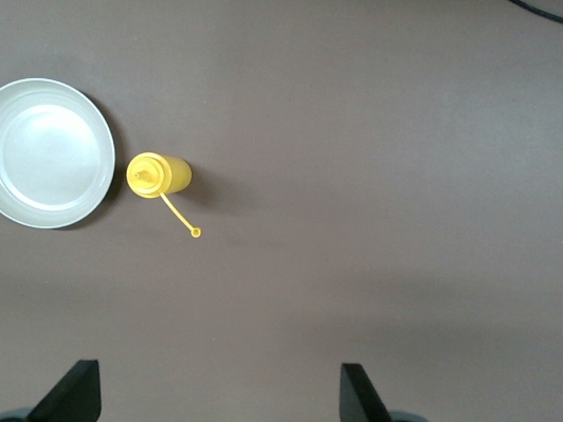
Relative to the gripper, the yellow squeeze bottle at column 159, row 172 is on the left.
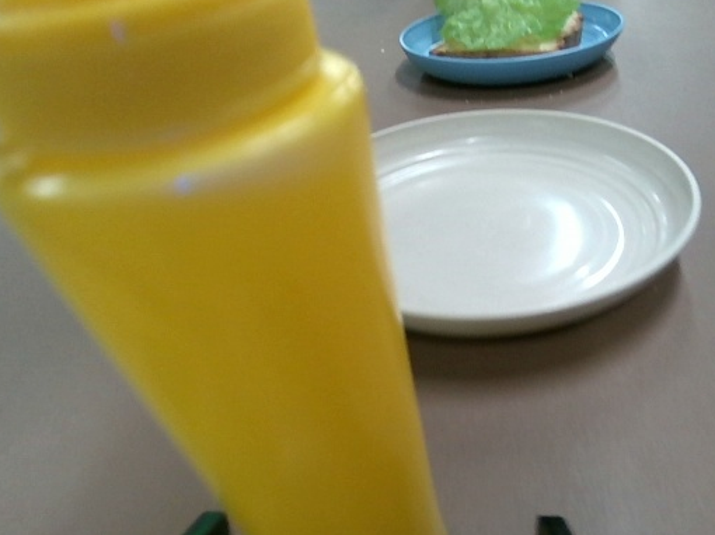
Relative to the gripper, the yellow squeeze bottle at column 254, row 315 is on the left.
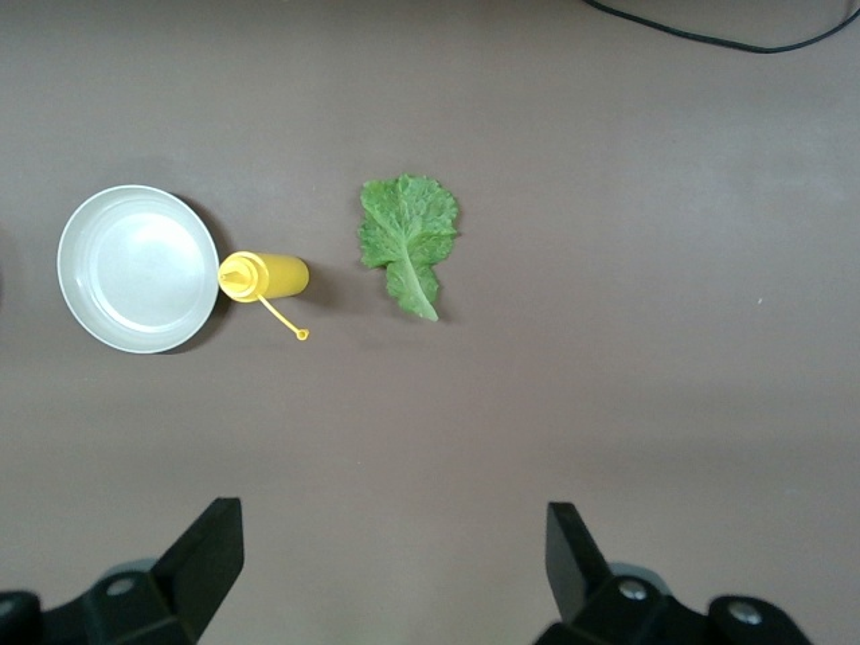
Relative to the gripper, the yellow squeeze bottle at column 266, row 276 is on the left.
